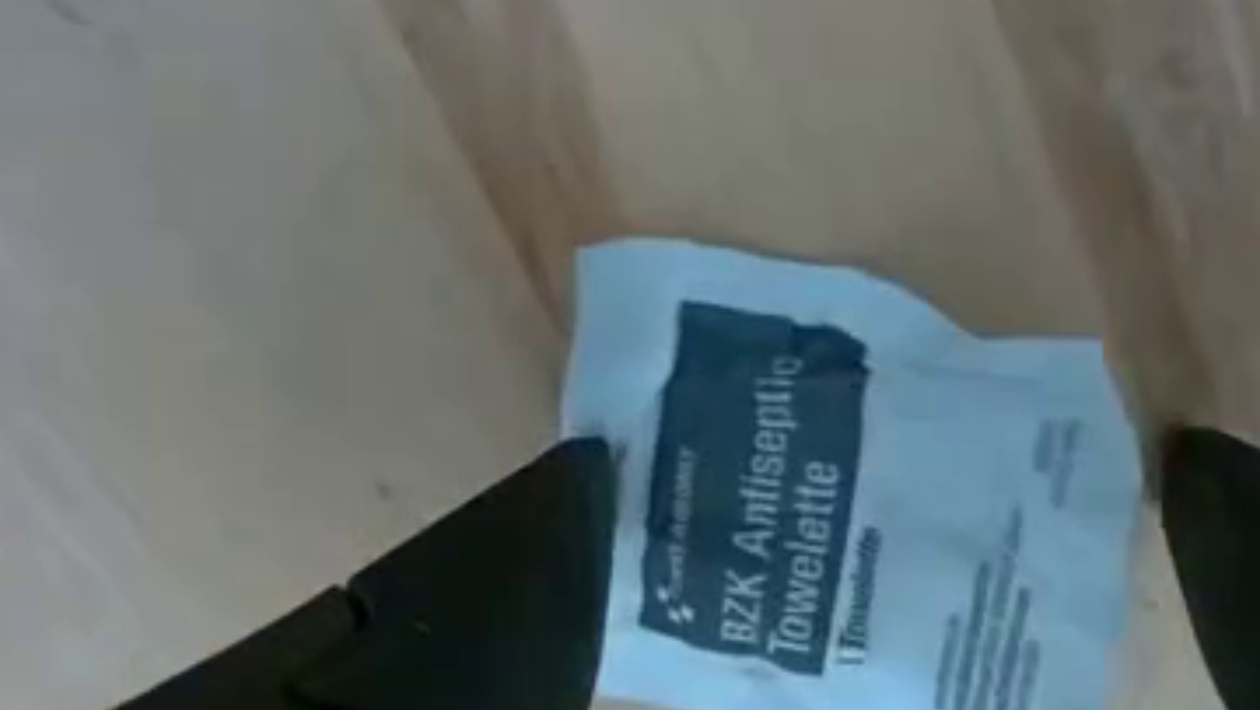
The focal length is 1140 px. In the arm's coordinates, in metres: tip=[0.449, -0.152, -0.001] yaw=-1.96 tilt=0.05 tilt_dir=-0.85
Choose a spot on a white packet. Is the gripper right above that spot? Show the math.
White packet: pixel (880, 466)
Where the gripper would land: (880, 470)
Offset right in the image ≈ 0.000 m
Offset up in the image ≈ 0.003 m
Image right, in the arm's axes = (cos(yaw), sin(yaw)) = (cos(-1.96), sin(-1.96)) = (-0.379, -0.925)
Image up, in the arm's axes = (-sin(yaw), cos(yaw)) = (0.925, -0.379)
Move = offset right × image right + offset up × image up = 0.000 × (-0.379, -0.925) + 0.003 × (0.925, -0.379) = (0.003, -0.001) m
Goal = tip + move = (0.449, -0.152) + (0.003, -0.001) = (0.452, -0.153) m
Distance to move = √(0.003² + (-0.001)²) = 0.003 m
Lined up (within 0.02 m)? 0.003 < 0.02, so yes
